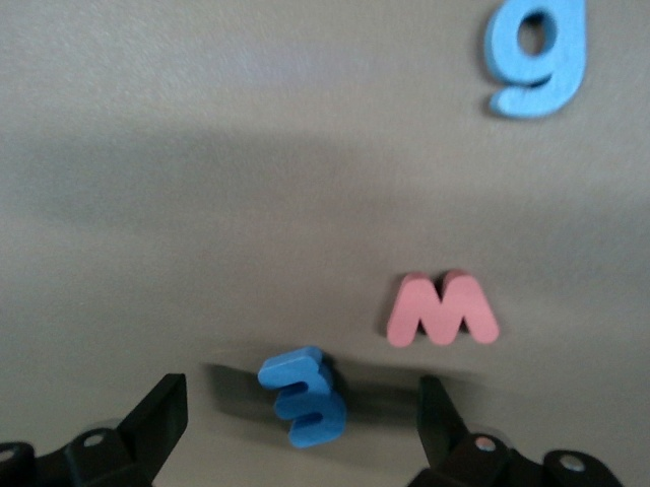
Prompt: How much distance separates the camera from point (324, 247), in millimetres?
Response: 135

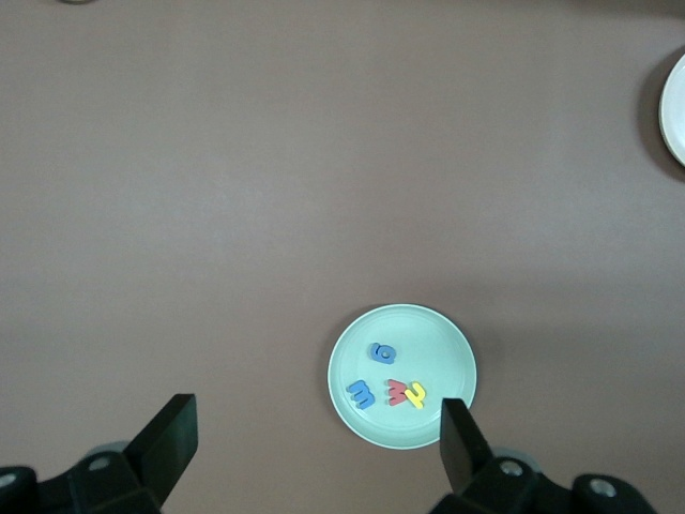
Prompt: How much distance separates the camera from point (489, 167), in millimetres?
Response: 569

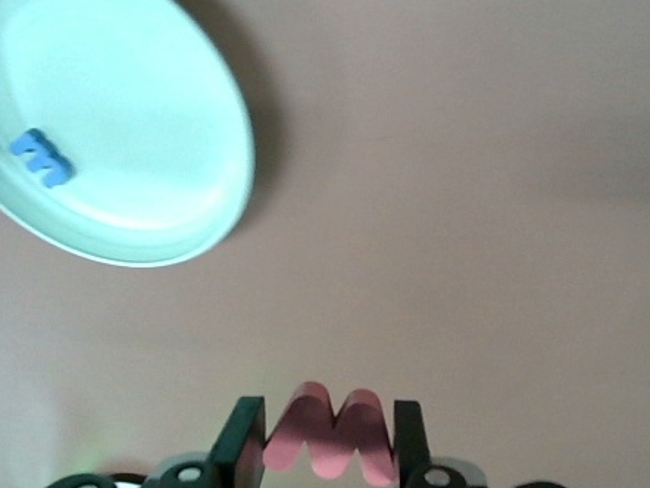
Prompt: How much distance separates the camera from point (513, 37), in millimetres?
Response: 279

